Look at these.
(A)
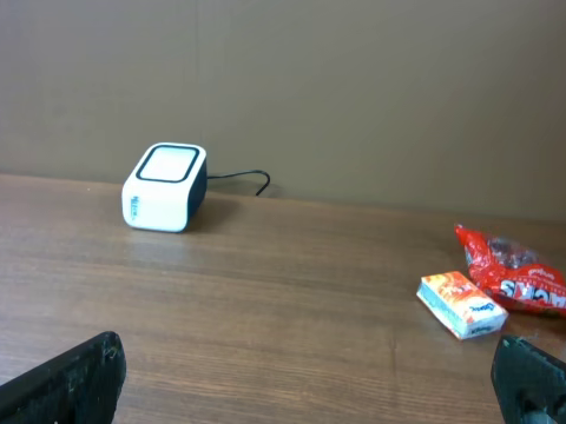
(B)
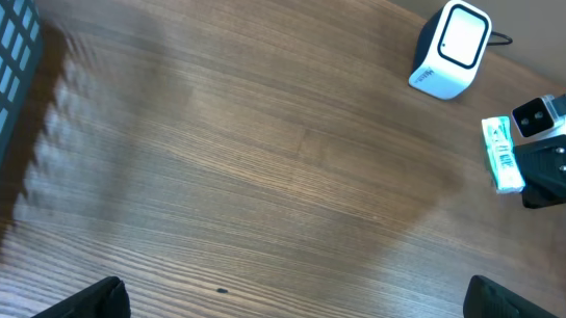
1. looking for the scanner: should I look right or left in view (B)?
right
